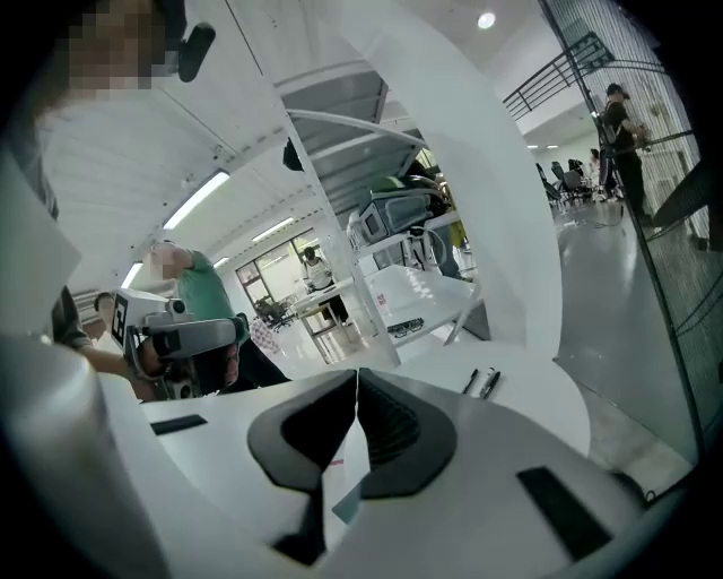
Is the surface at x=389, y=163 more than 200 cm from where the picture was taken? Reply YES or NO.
NO
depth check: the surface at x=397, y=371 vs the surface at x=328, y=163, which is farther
My answer is the surface at x=328, y=163.
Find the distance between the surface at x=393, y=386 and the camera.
Close to 8 cm.
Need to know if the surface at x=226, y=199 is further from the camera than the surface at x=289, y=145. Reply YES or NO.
YES
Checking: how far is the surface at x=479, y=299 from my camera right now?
That's 68 cm.
